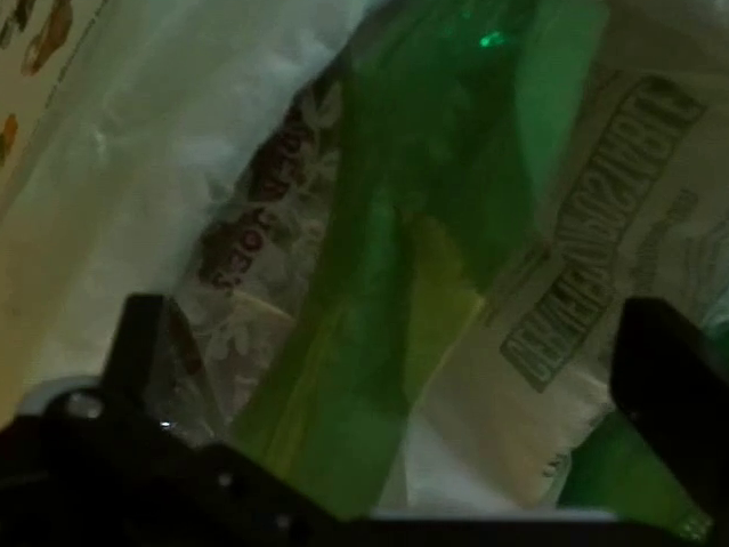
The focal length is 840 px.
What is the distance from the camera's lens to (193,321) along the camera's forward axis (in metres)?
0.204

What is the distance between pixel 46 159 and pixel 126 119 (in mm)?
22

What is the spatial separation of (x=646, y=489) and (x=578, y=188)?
0.106 m

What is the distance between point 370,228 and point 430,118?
0.078 feet

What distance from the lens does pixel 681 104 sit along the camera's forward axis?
0.230 m

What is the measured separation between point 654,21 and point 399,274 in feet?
0.316

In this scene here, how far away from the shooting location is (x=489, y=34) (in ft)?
0.500

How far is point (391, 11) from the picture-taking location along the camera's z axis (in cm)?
16.1

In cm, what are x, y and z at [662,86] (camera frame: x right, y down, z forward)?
(7.6, -4.9, 23.1)

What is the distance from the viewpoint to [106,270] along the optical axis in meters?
0.165

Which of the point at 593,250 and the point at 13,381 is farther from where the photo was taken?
the point at 593,250

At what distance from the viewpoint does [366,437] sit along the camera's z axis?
180 millimetres

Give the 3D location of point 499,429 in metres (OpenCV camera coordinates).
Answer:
(0.044, 0.052, 0.292)

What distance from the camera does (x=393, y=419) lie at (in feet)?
0.587

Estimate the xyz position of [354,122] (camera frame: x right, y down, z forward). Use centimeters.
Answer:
(-0.2, -3.0, 16.5)

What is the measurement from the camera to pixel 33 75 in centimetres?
23.8

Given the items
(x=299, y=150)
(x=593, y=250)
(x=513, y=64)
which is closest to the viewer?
(x=513, y=64)

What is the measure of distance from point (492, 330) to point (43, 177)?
167mm

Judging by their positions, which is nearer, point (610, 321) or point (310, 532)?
point (310, 532)

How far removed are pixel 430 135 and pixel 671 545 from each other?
8.3 centimetres

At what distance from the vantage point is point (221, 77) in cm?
15.1

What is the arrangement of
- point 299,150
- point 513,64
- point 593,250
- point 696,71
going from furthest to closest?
point 593,250 → point 696,71 → point 299,150 → point 513,64

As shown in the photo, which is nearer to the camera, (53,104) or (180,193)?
(180,193)
